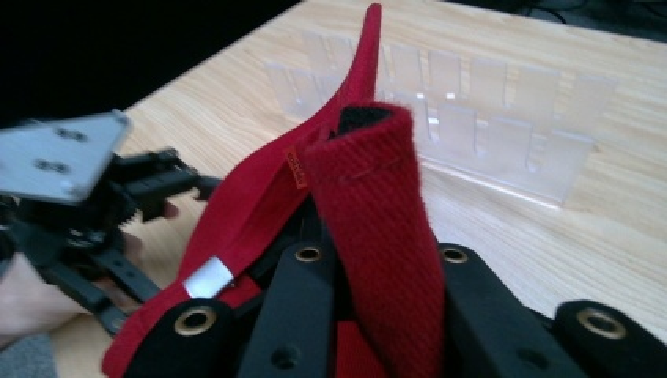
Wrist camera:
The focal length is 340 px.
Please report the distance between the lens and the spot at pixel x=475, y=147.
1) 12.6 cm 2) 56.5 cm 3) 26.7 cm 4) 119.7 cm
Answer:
3
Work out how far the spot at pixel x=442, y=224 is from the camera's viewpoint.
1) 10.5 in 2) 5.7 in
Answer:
1
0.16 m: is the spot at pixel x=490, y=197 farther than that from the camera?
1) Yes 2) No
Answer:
1
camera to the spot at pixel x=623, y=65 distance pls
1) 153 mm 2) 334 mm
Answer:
2
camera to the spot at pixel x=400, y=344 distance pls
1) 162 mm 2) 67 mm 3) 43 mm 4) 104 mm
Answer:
2
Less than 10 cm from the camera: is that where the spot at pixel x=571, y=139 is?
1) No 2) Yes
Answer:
1
